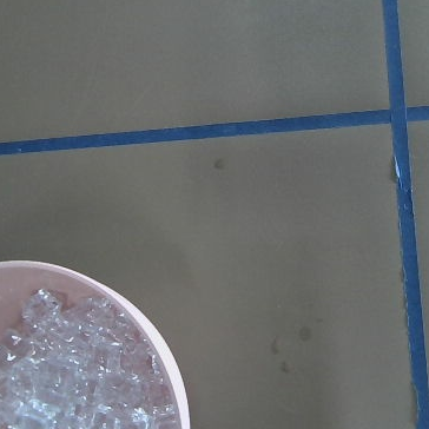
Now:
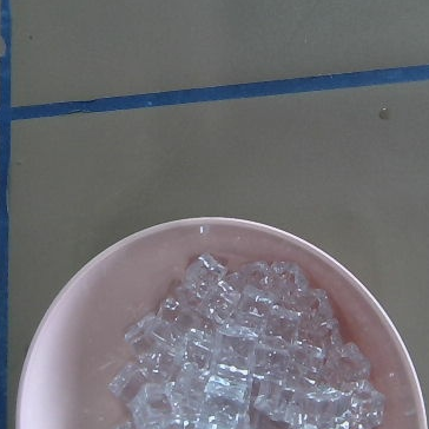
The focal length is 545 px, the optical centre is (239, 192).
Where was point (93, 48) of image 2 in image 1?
out of view
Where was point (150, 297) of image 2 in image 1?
[0, 326]
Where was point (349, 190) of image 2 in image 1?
[186, 231]
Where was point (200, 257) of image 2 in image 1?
[39, 292]
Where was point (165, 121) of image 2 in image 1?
[32, 167]
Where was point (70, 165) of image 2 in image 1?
out of view
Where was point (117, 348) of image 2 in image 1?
out of view
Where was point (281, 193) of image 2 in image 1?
[128, 234]
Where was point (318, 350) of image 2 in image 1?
[134, 377]
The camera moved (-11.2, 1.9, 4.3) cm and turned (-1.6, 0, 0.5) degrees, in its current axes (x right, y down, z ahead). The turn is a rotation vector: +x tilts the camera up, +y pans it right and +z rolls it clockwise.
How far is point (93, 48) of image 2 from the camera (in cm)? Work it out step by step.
Same point in image 1: out of view, so can't triangulate
Estimated depth: about 40.2 cm
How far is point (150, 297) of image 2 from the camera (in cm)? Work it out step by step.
Same point in image 1: (0, 326)
Lens distortion: small
With the camera's turn undone = (0, 326) rotated by (1.6, 0, -0.5) degrees = (3, 312)
Shift in x = 3 - 150 = -147 px
Pixels from centre = 3 - 239 = -236 px
Depth = (focal length * move right - pixels from centre * move ahead) / shift = (545 * (-11.2) - (-236) * 4.3) / (-147) = (-6104 - (-1014.8)) / (-147) = -5089.2 / (-147) = 34.6 cm
